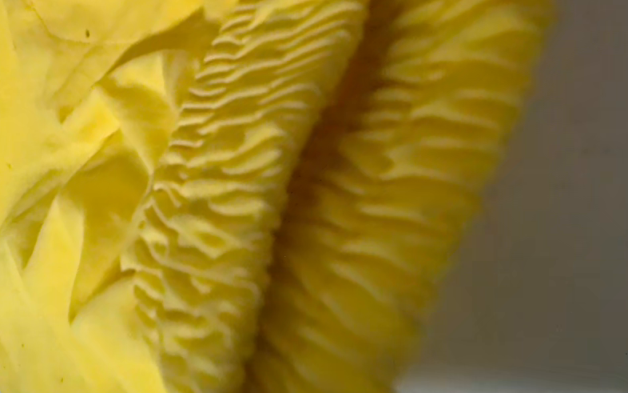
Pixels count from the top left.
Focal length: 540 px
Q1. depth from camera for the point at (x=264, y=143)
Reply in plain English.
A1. In this image, the depth of the point at (x=264, y=143) is roughly 92 millimetres.

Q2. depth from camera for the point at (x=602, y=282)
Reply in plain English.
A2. In this image, the depth of the point at (x=602, y=282) is roughly 97 millimetres.

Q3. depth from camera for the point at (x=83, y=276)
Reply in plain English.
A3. In this image, the depth of the point at (x=83, y=276) is roughly 178 millimetres.

